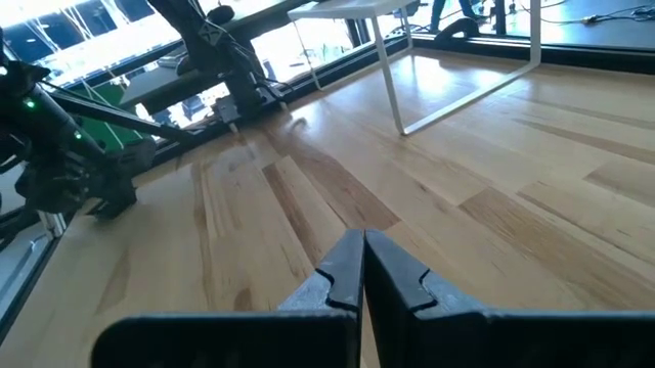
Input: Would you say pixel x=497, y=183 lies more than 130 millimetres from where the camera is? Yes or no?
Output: yes
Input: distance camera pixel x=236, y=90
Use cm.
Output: 64.1 centimetres
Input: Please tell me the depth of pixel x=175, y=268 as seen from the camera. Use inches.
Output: 13.7 inches
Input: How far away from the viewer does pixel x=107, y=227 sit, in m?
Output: 0.478 metres
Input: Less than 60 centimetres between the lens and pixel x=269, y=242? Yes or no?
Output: yes
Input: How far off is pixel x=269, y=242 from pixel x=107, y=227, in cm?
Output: 30.1 centimetres
